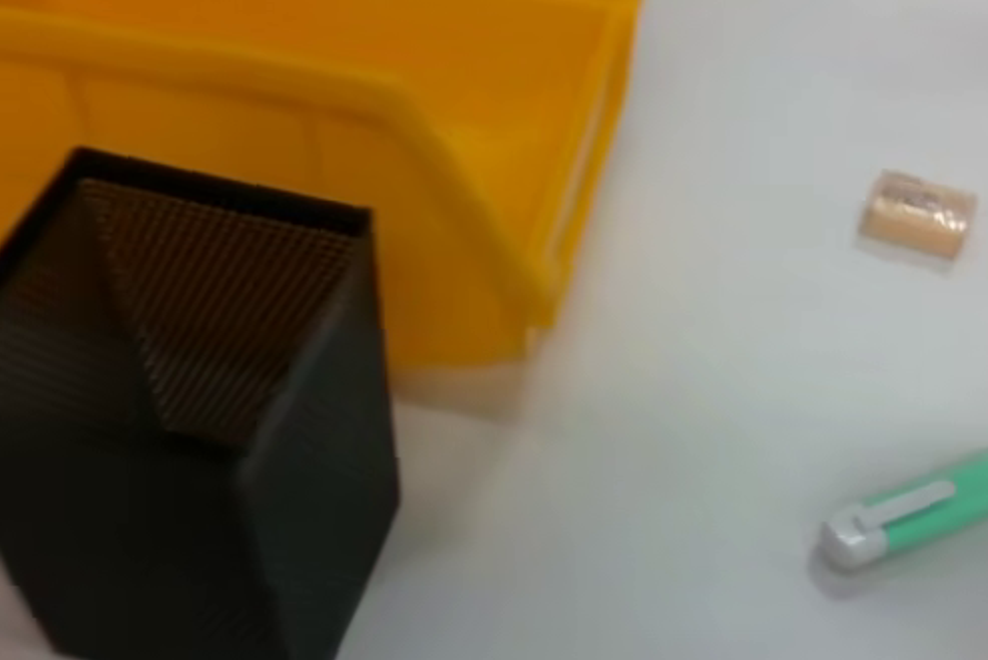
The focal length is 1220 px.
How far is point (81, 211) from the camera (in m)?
0.278
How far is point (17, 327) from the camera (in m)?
0.262
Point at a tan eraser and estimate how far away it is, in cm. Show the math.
Pixel: (918, 215)
Endpoints: (866, 200), (968, 230)
Size in pixels = sqrt((968 - 866)**2 + (230 - 200)**2) = 106 px
Real size ~ 3.4 cm
Distance from the camera = focal length * real size / size in pixels = 1220 * 3.4 / 106 = 39.1 cm
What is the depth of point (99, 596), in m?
0.281
